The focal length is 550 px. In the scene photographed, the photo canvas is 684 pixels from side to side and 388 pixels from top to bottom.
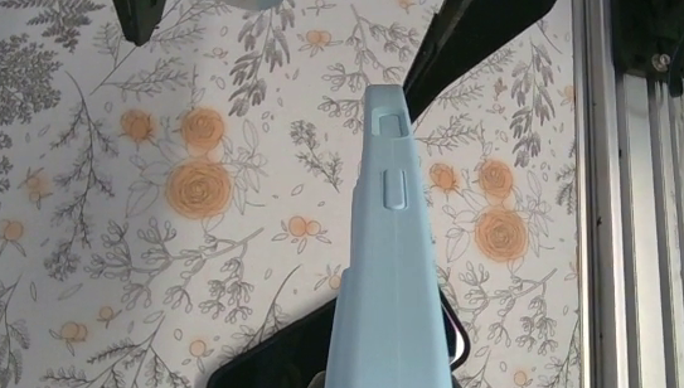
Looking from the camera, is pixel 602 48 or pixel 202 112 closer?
pixel 202 112

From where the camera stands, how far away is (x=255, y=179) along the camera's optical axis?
352 mm

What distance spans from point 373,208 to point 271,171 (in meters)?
0.269

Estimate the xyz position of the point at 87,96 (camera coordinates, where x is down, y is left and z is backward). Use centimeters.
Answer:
(-6.0, 15.8, -34.8)

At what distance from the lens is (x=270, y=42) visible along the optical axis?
15.07 inches

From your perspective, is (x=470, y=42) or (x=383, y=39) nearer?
(x=470, y=42)

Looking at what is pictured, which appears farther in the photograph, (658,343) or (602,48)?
(602,48)

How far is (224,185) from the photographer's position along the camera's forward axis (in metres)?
0.347

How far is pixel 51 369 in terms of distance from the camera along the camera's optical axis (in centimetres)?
30.1

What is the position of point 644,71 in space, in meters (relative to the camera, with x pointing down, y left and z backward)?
(-0.099, -0.244, -0.426)

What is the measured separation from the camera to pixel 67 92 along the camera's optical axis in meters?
0.347

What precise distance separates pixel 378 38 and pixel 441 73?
0.801 feet

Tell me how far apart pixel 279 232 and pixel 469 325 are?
0.137m

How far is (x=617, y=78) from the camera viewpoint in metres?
0.432

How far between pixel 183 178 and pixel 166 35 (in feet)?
0.328

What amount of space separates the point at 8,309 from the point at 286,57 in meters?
0.227

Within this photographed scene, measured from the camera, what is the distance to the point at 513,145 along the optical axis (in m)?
0.395

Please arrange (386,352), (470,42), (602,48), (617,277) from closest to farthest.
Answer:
1. (386,352)
2. (470,42)
3. (617,277)
4. (602,48)

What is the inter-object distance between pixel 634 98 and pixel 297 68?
0.885 feet

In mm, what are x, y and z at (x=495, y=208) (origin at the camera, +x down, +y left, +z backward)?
(10, -108, -378)

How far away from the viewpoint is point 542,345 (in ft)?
1.165

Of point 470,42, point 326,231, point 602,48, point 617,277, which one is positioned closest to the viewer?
point 470,42

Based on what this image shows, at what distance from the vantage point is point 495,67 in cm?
41.2
